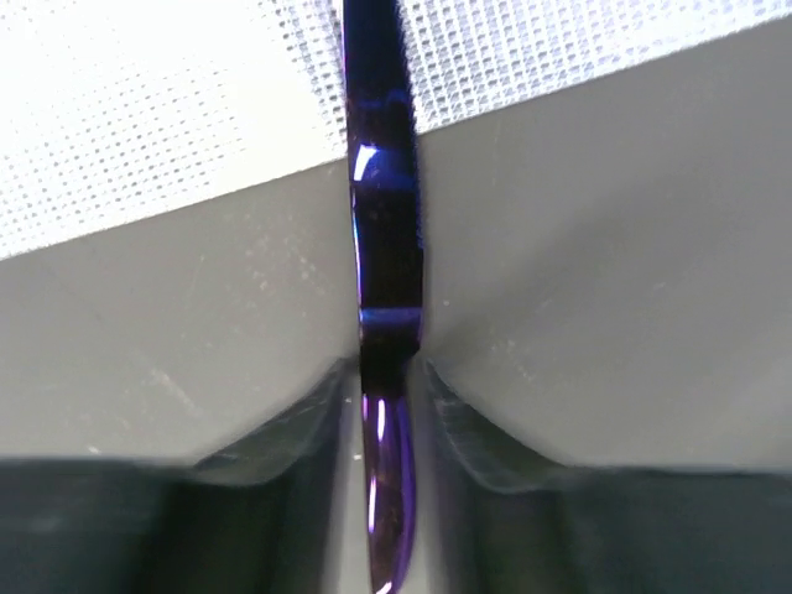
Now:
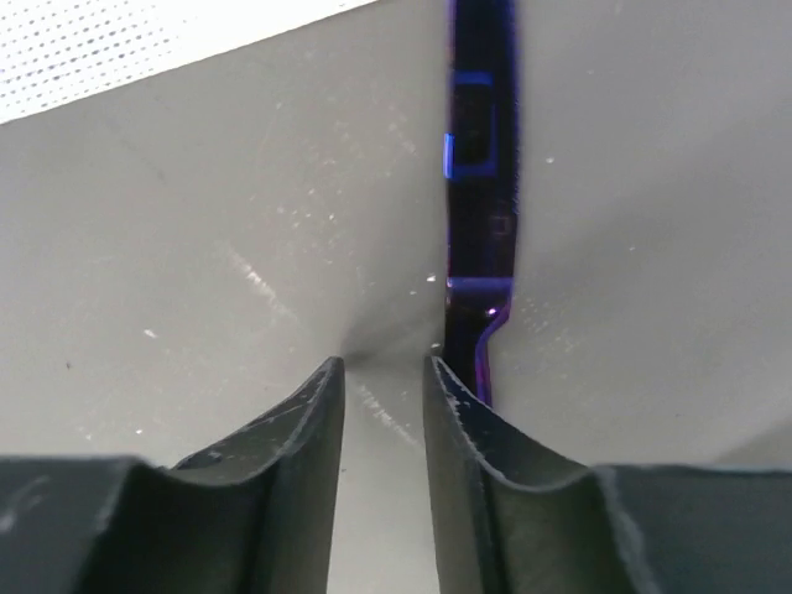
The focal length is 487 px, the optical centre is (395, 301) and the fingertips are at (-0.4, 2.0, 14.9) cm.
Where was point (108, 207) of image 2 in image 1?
[51, 344]
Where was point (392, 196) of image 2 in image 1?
[308, 332]
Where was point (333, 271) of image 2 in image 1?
[260, 396]
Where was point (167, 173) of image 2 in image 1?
[104, 316]
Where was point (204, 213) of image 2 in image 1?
[139, 348]
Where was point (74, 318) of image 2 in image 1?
[22, 438]
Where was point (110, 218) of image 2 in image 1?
[53, 353]
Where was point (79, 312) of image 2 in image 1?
[27, 433]
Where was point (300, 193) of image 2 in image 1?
[224, 331]
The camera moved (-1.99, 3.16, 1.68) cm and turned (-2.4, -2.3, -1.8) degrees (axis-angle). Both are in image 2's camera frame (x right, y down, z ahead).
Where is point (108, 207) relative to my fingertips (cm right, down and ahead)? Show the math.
In image 1: (51, 344)
Lens distortion: small
Corrected for the turn = (51, 344) rotated by (2.4, 2.3, 1.8) degrees = (79, 312)
Parallax in y = 312 − 207 = 105 px
Pixels from centre = 312 − 301 = 11 px
Depth = (focal length × move down − pixels from centre × move ahead) ÷ parallax = (487 × 3.16 − 11 × 1.68) ÷ 105 = (1538.92 − 18.48) ÷ 105 = 1520.44 ÷ 105 = 14.5 cm
Right of the camera ≈ -8.7 cm
Down from the camera ≈ -2.8 cm
Offset = (right, down, depth) − fingertips = (-8.7, -2.8, 14.5) − (-0.4, 2.0, 14.9) = (-8.3, -4.8, -0.4) cm
Between the fingers? no
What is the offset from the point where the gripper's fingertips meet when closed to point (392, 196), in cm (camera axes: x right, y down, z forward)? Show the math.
In image 1: (308, 332)
Lens distortion: small
Corrected for the turn = (308, 332) rotated by (2.4, 2.3, 1.8) degrees = (328, 309)
Parallax in y = 309 − 196 = 113 px
Pixels from centre = 309 − 301 = 8 px
Depth = (focal length × move down − pixels from centre × move ahead) ÷ parallax = (487 × 3.16 − 8 × 1.68) ÷ 113 = (1538.92 − 13.44) ÷ 113 = 1525.48 ÷ 113 = 13.5 cm
Right of the camera = (x − centre x) × depth ÷ focal length = (392 − 395) × 13.5 ÷ 487 = -0.1 cm
Down from the camera = (y − centre y) × depth ÷ focal length = (196 − 301) × 13.5 ÷ 487 = -2.9 cm
Offset = (right, down, depth) − fingertips = (-0.1, -2.9, 13.5) − (-0.4, 2.0, 14.9) = (0.3, -4.9, -1.4) cm
Between the fingers? no
